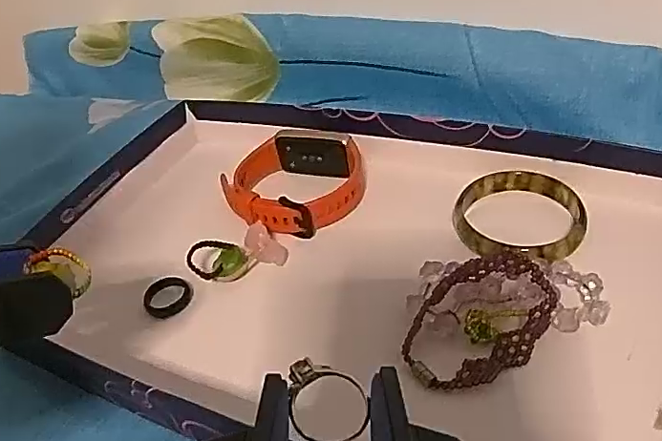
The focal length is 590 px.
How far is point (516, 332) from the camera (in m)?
0.210
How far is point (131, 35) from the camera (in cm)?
46.9
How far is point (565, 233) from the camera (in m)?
0.253
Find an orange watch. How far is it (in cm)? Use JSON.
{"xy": [292, 149], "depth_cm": 30.9}
